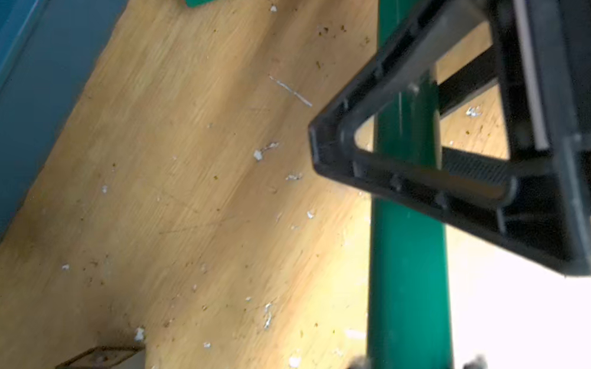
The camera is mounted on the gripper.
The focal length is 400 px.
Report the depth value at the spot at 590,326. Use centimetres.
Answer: 21.0
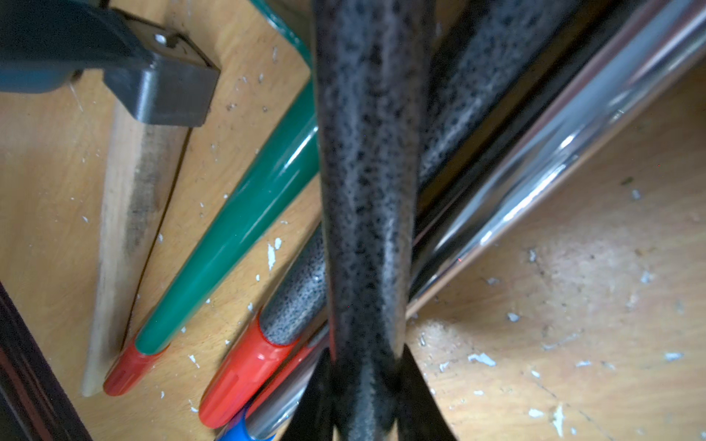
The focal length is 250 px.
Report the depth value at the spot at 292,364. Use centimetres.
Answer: 12.2
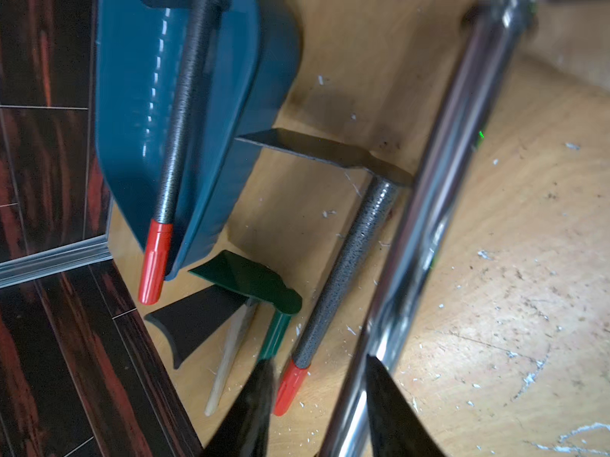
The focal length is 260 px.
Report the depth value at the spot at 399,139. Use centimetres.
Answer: 19.3
